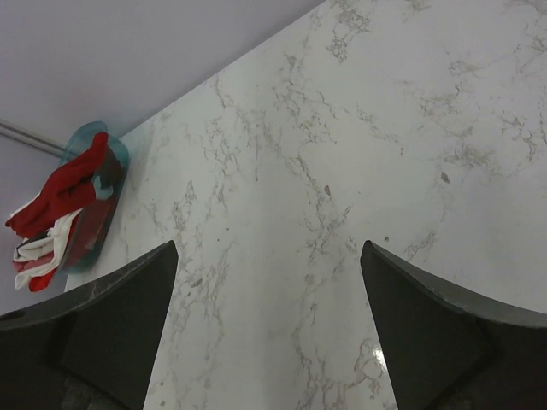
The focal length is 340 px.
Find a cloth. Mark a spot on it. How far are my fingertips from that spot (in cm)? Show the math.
Where the fingertips would meet: at (267, 252), depth: about 14.9 cm
Cloth: at (67, 191), depth: about 61.1 cm
Ahead = object depth - fingertip depth = 61.1 - 14.9 = 46.2 cm
Right of the fingertips: about -37.6 cm
Down from the fingertips: about -4.7 cm
Straight-line distance = sqrt(ahead^2 + right^2 + down^2) = sqrt(46.2^2 + (-37.6)^2 + (-4.7)^2) = 59.8 cm
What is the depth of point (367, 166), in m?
0.374
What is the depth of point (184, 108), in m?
0.681
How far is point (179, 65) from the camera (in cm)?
63.6
